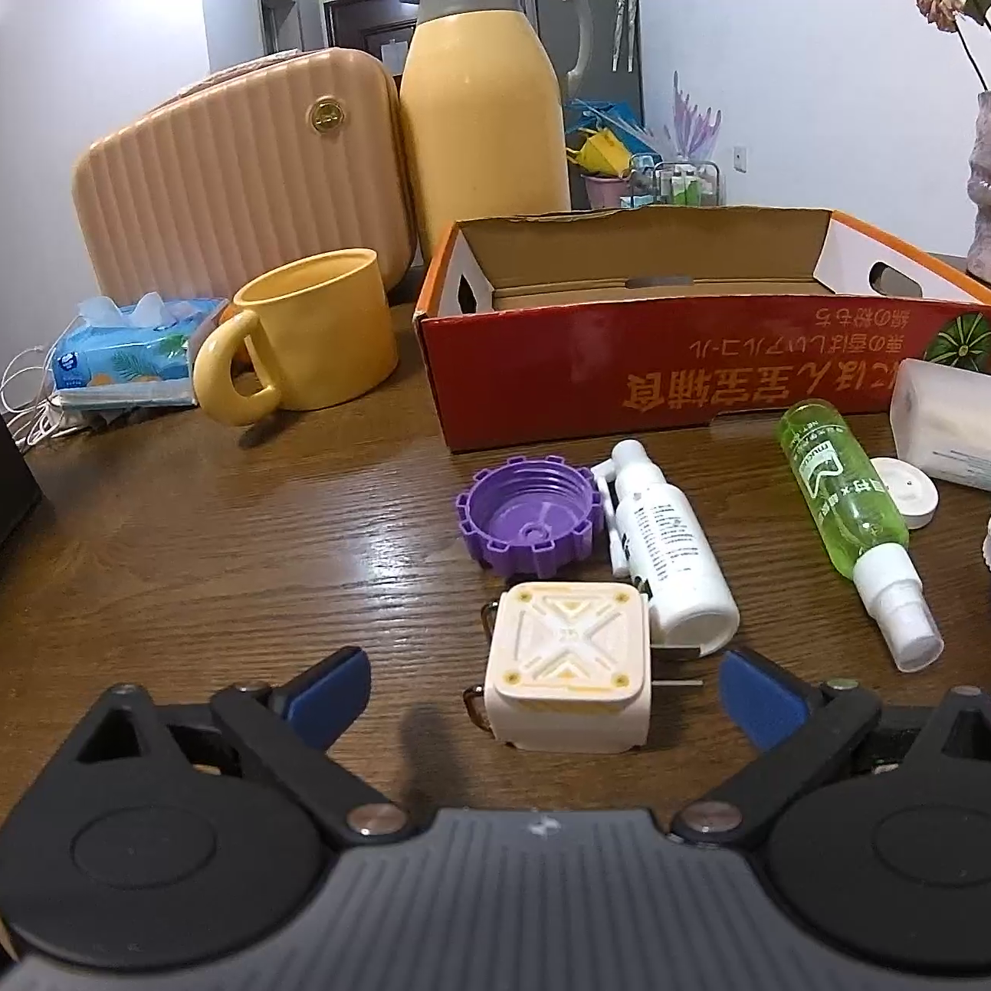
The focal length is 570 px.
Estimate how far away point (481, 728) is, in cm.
16.5
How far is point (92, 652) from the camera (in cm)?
19.1
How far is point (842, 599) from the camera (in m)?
0.19
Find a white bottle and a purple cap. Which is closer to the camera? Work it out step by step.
White bottle: at (657, 541), depth ~ 18.2 cm
Purple cap: at (529, 516), depth ~ 22.0 cm
Depths: 18.2 < 22.0
Answer: white bottle
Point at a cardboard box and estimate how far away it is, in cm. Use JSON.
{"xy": [555, 326], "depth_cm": 23.3}
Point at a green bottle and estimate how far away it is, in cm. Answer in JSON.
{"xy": [861, 527], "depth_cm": 17.8}
